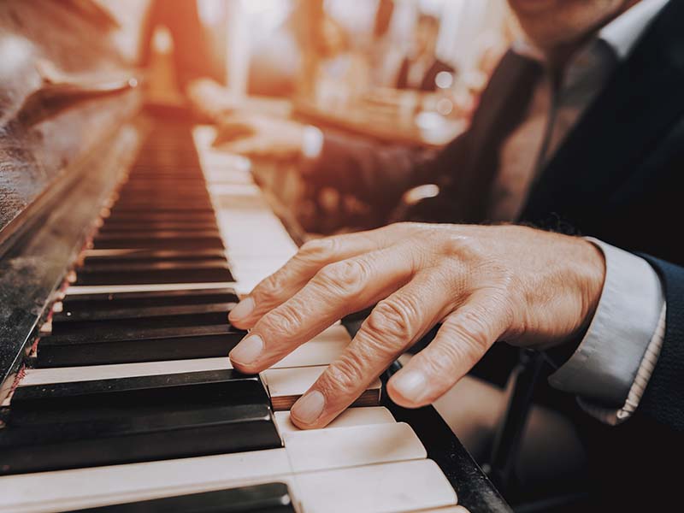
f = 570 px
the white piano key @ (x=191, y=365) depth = 24.0 cm.
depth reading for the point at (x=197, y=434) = 20.4 cm.
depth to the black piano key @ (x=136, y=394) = 21.8 cm.
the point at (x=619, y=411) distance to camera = 29.7 cm.
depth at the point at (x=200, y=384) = 22.3 cm.
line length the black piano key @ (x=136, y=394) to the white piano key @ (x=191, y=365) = 2.8 cm.
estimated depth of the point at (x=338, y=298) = 25.0 cm.
